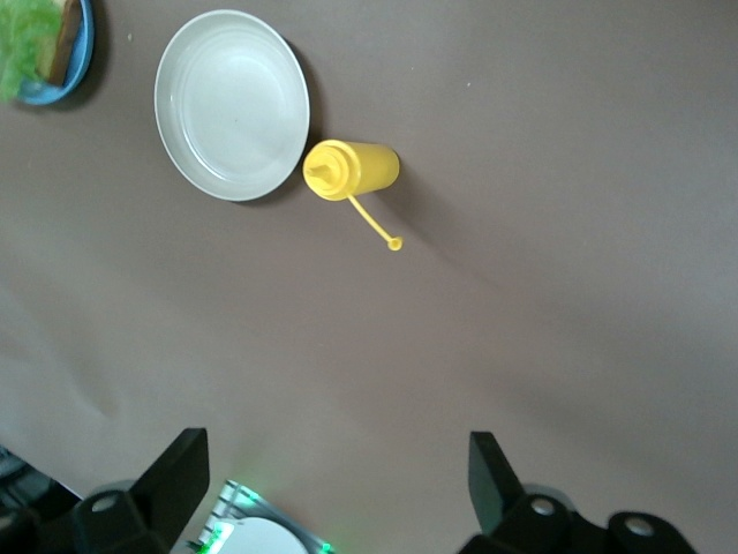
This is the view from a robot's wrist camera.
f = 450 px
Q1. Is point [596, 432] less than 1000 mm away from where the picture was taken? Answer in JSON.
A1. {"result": true}

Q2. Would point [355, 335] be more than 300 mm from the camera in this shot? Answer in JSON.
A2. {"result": true}

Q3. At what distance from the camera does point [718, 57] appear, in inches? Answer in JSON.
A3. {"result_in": 14.5}

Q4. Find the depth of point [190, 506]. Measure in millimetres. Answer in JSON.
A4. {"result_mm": 135}

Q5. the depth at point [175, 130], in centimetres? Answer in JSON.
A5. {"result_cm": 53.2}

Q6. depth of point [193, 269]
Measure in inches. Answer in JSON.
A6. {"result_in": 23.5}

